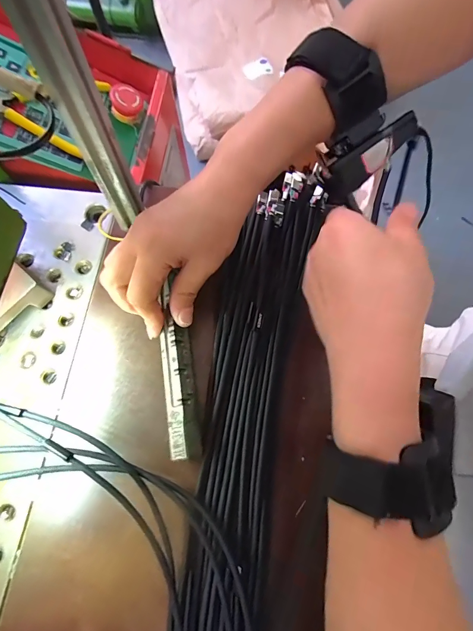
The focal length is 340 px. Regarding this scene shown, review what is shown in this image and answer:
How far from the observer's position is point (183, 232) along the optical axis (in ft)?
0.746

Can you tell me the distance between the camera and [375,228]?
0.619 feet

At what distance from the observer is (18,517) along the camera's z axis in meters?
0.240

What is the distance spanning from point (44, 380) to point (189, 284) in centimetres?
14.0

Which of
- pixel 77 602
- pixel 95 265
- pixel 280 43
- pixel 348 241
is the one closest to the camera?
pixel 348 241

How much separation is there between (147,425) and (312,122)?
23.7 centimetres

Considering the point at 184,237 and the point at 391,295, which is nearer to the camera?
the point at 391,295

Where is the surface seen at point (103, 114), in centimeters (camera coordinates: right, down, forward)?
(-8.3, -12.5, 21.5)

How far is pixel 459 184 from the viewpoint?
424 mm

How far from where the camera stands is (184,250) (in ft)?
0.760

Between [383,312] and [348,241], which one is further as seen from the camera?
[348,241]

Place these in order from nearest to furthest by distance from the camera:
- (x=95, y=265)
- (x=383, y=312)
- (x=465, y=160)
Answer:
(x=383, y=312) < (x=95, y=265) < (x=465, y=160)

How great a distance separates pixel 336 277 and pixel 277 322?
0.316ft

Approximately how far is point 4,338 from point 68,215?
12.2cm

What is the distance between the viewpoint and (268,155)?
0.227 m

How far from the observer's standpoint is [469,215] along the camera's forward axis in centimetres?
45.0

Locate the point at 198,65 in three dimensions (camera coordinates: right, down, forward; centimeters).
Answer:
(-15.8, -104.9, 144.4)

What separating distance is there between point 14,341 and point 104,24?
63.20 inches

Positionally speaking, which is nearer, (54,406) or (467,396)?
(467,396)

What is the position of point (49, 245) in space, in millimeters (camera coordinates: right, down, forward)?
(-168, -63, 309)

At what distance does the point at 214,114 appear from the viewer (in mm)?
1298

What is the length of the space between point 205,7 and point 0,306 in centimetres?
169.4

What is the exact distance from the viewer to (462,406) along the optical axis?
22.9 cm
